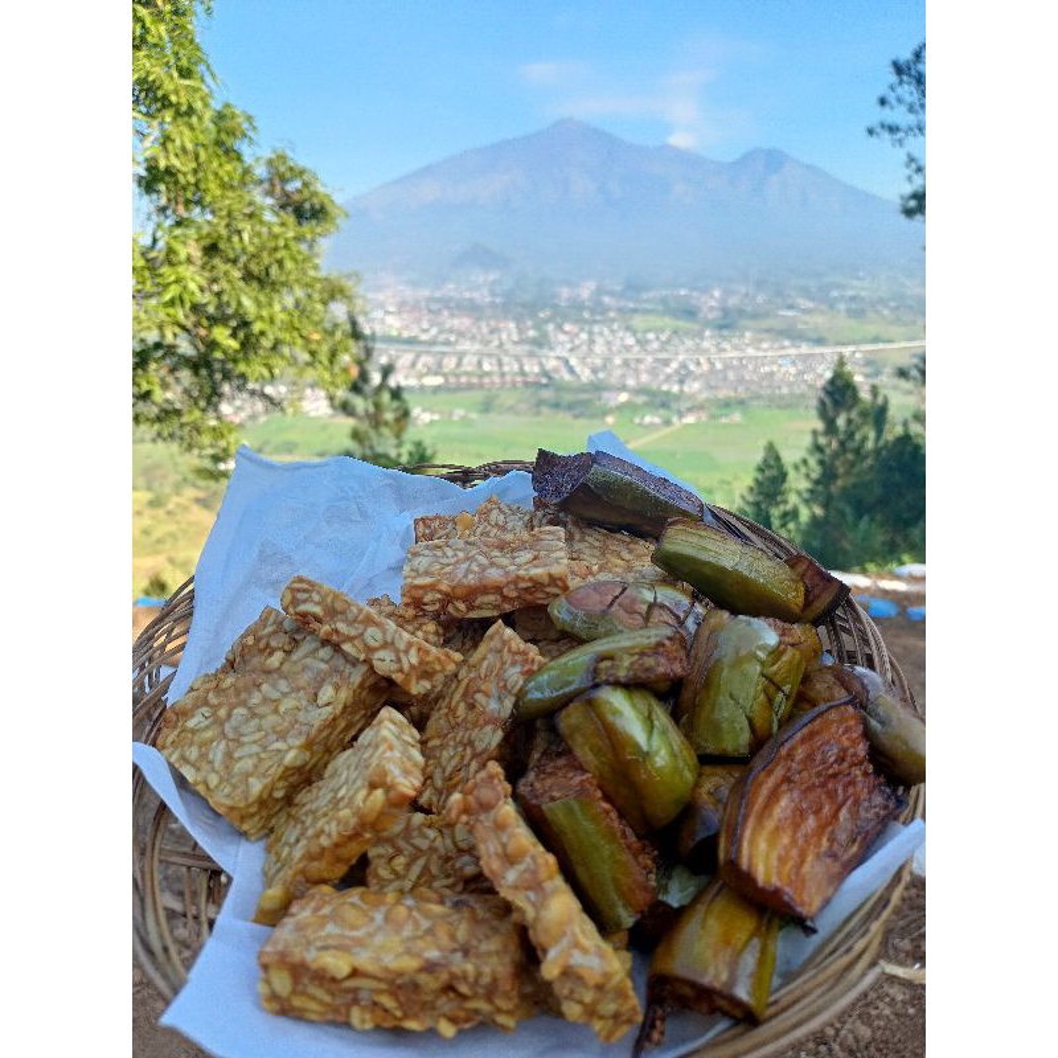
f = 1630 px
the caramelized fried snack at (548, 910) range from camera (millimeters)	440
